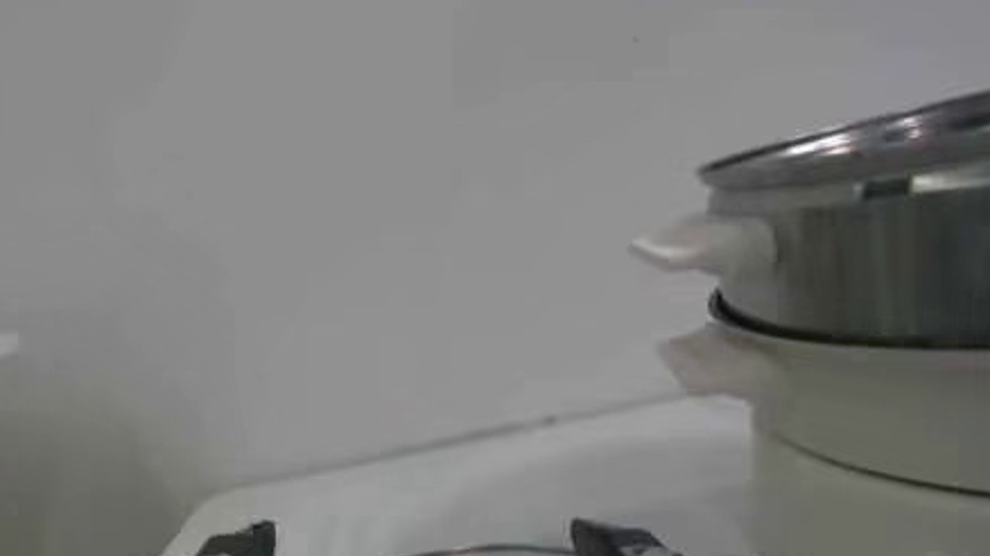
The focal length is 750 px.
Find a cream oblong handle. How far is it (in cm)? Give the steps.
Pixel: (724, 247)
Edges: (631, 242), (776, 249)
Size in the image = √((776 − 631)² + (249 − 242)²) = 145 px
Real size ≈ 6.8 cm
Depth = focal length × real size ÷ size in the image = 750 × 6.8 ÷ 145 = 35.2 cm
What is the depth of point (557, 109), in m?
0.652
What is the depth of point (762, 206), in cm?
31.4
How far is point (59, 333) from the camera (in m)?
0.744
